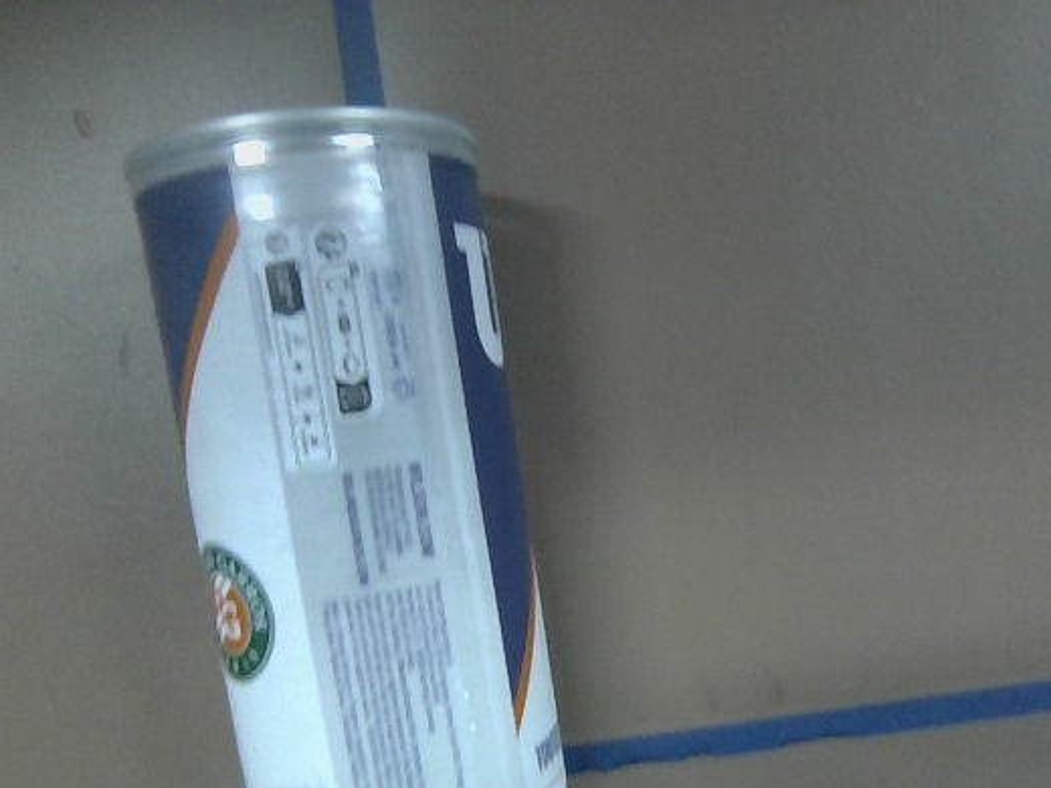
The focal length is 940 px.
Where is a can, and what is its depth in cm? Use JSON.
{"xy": [316, 241], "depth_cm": 17.5}
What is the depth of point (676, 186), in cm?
25.2
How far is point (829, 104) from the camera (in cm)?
25.3
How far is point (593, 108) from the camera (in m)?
0.248
